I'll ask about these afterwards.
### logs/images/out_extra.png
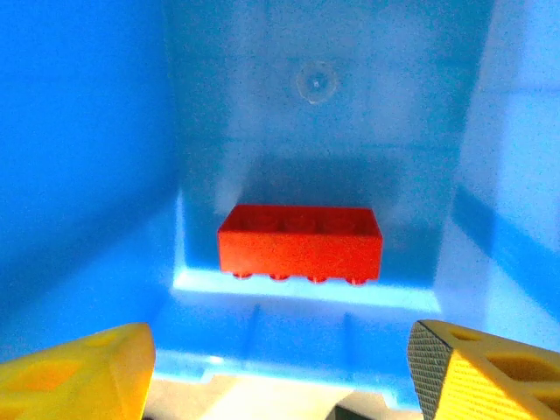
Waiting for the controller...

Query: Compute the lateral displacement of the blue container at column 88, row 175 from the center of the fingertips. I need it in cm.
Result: left by 5.9 cm
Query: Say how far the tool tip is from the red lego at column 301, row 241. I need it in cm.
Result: 4.7 cm
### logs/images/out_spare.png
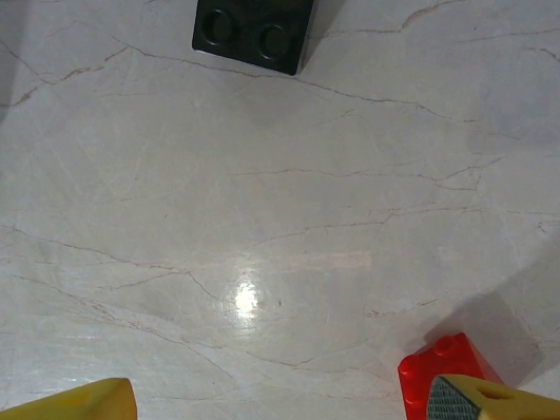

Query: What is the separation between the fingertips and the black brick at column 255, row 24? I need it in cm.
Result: 9.7 cm
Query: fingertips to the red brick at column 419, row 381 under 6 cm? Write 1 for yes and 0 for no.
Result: 0
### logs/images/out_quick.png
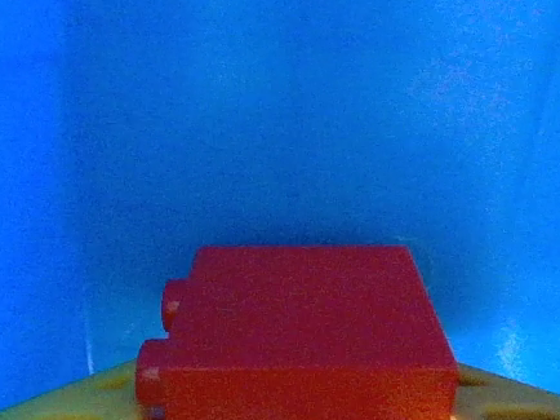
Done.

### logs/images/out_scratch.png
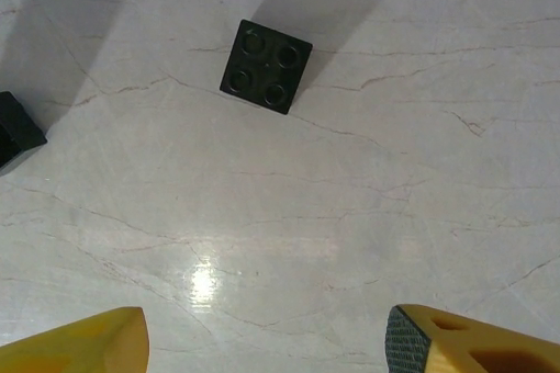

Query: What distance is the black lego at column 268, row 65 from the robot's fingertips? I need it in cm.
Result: 11.6 cm
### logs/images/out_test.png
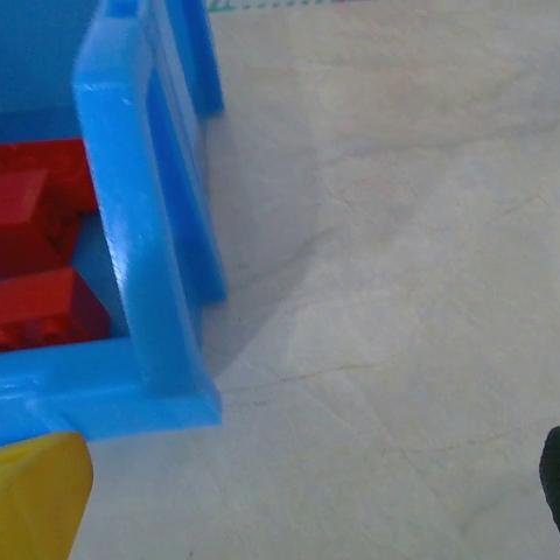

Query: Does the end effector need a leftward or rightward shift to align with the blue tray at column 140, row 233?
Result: left
